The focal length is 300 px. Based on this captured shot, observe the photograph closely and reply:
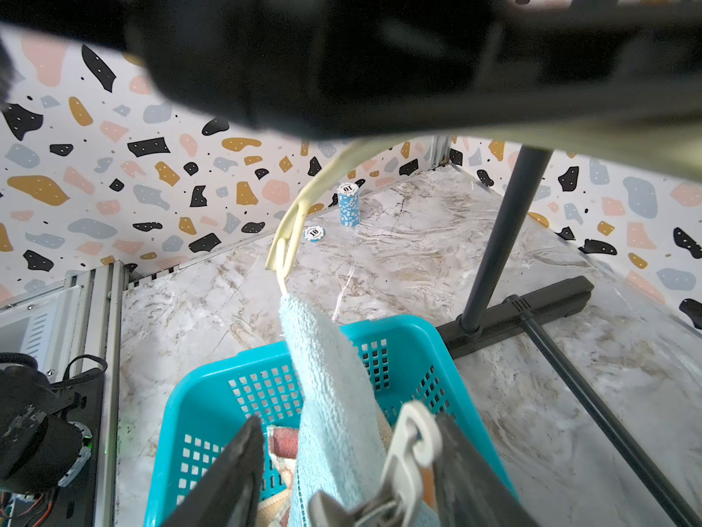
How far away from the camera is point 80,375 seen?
15.22 inches

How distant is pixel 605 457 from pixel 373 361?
25.6 cm

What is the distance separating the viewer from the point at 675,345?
38.2 cm

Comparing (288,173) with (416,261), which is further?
(288,173)

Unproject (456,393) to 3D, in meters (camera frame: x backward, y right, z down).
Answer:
(-0.260, 0.093, 0.106)

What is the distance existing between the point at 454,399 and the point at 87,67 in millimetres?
573

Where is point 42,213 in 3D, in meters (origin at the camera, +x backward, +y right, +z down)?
(-0.447, -0.474, -0.072)

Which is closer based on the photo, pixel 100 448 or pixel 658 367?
pixel 100 448

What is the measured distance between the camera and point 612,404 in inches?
13.48

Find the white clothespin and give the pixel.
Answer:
(412, 438)

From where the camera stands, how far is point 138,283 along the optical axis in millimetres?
531

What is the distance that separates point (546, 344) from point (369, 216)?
35.1 centimetres

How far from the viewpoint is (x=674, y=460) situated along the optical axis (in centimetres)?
30.5

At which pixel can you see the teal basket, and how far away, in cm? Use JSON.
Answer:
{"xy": [215, 392], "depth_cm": 28.9}

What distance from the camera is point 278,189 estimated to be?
60.6 centimetres

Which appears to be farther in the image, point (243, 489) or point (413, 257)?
point (413, 257)

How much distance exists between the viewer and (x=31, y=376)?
27.9 centimetres

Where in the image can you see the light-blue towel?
(320, 355)

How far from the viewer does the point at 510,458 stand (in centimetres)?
31.2

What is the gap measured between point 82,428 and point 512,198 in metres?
0.504
